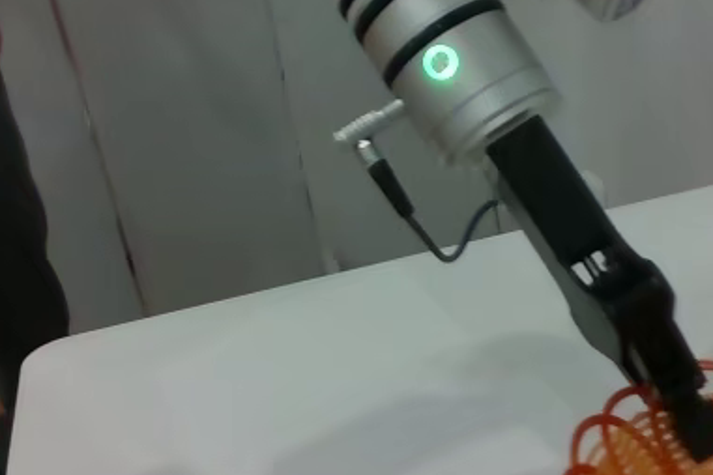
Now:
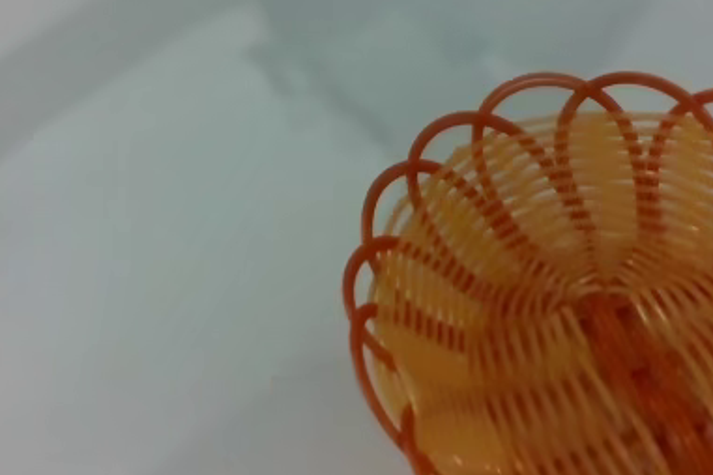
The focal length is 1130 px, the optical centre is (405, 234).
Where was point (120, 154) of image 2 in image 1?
out of view
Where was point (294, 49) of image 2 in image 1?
[536, 451]
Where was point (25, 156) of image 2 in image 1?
out of view
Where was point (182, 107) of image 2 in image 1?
out of view
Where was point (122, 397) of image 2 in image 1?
out of view
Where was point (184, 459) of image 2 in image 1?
out of view
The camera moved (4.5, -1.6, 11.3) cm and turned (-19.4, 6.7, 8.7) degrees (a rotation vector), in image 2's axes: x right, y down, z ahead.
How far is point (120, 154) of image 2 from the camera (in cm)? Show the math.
Same point in image 1: out of view, so can't triangulate
Depth by eye ≈ 43.8 cm
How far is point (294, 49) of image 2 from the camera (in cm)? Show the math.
Same point in image 1: (536, 451)
Lens distortion: small
With the camera's turn undone = (536, 451) rotated by (19.4, -6.7, -8.7) degrees = (404, 53)
Shift in x = 404 - 294 = 110 px
Pixels from centre = 404 - 405 = -1 px
Depth = (focal length × move right - pixels from centre × move ahead) / shift = (1130 × 4.5 - (-1) × 11.3) / 110 = (5085 - (-11.3)) / 110 = 5096.3 / 110 = 46.3 cm
